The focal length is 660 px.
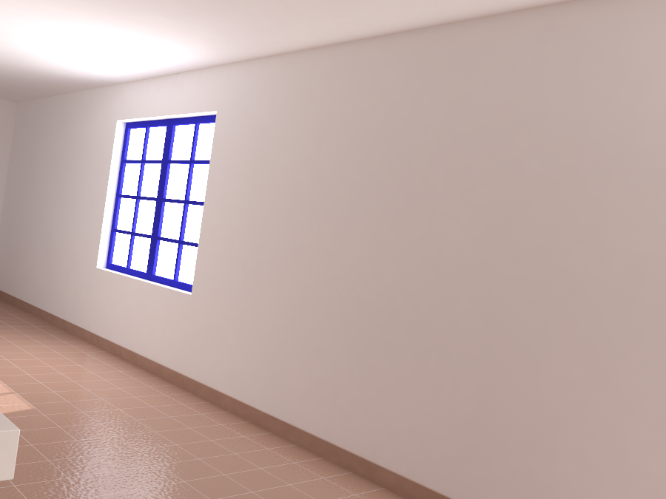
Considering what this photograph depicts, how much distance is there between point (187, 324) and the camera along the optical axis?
504 cm

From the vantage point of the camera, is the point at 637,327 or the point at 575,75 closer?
the point at 637,327

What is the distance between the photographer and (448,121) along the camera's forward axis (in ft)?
11.3

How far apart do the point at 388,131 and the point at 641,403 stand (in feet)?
6.30

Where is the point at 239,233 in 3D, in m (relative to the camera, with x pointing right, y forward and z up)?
(-0.67, 4.67, 0.11)

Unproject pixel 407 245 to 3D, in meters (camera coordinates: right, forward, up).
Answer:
(0.40, 3.56, 0.02)

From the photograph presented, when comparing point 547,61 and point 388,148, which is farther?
point 388,148

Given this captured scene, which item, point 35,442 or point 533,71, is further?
point 35,442

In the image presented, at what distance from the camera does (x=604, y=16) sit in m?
2.89

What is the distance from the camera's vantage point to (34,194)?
7.65 metres

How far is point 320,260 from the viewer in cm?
404

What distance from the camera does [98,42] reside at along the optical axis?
4853mm

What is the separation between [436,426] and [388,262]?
90cm

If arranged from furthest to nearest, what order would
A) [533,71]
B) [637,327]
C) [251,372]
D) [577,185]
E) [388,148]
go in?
1. [251,372]
2. [388,148]
3. [533,71]
4. [577,185]
5. [637,327]

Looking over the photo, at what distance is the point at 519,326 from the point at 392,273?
0.81 m

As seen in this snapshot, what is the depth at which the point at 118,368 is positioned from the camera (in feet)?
17.5

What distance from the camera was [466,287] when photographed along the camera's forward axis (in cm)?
327

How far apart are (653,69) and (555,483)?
179 centimetres

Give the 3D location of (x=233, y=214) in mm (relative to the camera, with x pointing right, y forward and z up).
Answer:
(-722, 4744, 252)

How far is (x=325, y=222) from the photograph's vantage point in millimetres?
4043

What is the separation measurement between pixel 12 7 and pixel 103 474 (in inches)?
121

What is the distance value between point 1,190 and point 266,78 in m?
5.38

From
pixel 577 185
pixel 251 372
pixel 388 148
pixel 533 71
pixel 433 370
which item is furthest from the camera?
pixel 251 372
